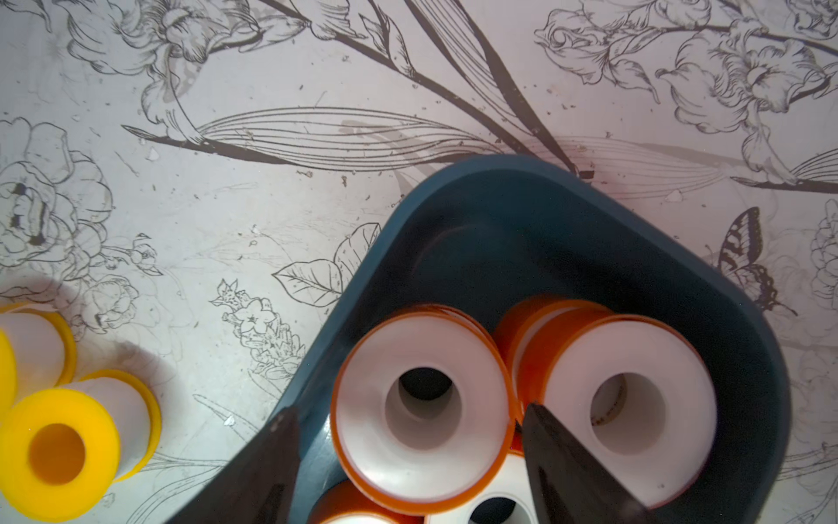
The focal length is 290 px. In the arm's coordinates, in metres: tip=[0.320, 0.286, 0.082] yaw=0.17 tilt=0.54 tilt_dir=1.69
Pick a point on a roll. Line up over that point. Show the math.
Roll: pixel (420, 452)
Going straight down, the gripper lands at: (409, 363)
Gap right in the picture ≈ 0.004 m
Gap up in the picture ≈ -0.019 m
Picture right, in the arm's axes = (cos(yaw), sin(yaw)) = (cos(0.17), sin(0.17)) = (0.986, 0.169)
Picture up, in the arm's axes = (-sin(yaw), cos(yaw)) = (-0.169, 0.986)
Move = gap right · picture right + gap up · picture up = 0.004 · (0.986, 0.169) + (-0.019) · (-0.169, 0.986) = (0.007, -0.018) m
Target = tip + move = (0.320, 0.286) + (0.007, -0.018) = (0.327, 0.268) m
Length of the move = √(0.007² + (-0.018)²) = 0.019 m
Lined up before moving (within 0.02 m)? 0.019 < 0.02, so yes
